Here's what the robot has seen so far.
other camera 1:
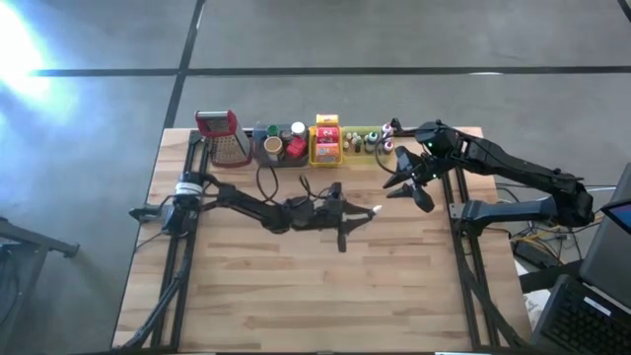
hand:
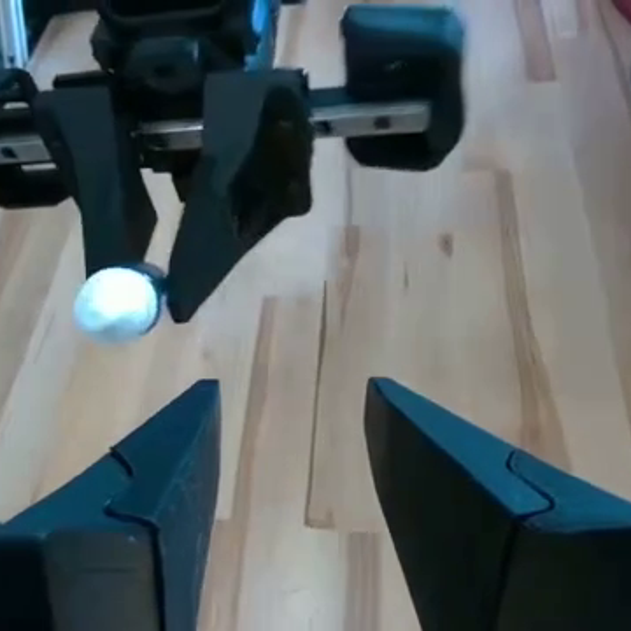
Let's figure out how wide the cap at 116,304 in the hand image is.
approx. 19mm
